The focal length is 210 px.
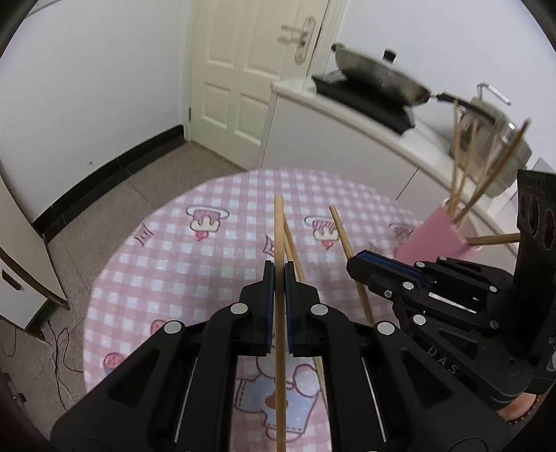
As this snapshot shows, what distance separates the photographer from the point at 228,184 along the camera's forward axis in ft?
0.98

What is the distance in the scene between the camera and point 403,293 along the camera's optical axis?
98 mm

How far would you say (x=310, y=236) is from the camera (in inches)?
10.55

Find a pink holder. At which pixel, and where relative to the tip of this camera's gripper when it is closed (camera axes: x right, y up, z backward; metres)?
(438, 236), offset (0.181, 0.009, -0.065)

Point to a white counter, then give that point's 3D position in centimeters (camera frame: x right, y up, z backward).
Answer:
[348,115], at (15.2, 22.1, -42.7)

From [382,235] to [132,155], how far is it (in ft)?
5.13

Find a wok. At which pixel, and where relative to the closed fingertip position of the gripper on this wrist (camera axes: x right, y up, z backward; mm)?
[375, 77], offset (243, 382, -292)

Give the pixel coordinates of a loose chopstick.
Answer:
(289, 242)

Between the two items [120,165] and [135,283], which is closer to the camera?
[135,283]

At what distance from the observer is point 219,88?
1130 mm

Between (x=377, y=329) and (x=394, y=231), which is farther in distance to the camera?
(x=394, y=231)

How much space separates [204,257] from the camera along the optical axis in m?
0.22

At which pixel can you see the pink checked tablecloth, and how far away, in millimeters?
[174,278], 194 millimeters

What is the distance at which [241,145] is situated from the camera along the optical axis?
132.3 centimetres

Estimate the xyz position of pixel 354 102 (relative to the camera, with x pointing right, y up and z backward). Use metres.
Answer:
(0.179, 0.267, -0.441)

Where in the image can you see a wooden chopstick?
(279, 226)

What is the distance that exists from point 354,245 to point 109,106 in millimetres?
1429

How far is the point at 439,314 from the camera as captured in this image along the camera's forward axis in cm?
7.6

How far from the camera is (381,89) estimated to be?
0.45 meters

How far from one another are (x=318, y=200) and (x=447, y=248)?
0.634ft

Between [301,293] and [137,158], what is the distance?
1.62 meters

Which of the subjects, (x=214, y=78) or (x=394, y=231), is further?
(x=214, y=78)

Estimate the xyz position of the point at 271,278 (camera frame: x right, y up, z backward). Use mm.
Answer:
(-4, -32, -103)
